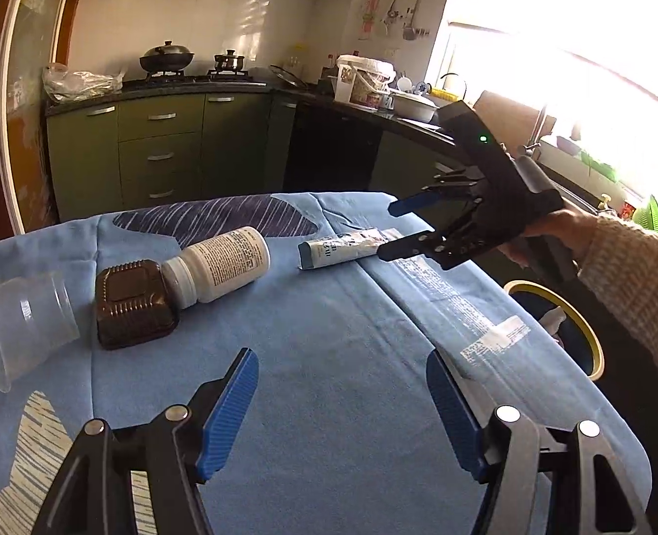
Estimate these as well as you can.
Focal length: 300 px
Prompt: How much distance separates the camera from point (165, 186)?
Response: Around 1458 mm

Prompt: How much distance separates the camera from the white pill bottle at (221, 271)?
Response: Around 215 mm

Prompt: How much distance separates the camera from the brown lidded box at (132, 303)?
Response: Around 178 mm

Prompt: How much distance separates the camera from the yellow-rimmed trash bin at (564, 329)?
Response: Around 437 mm

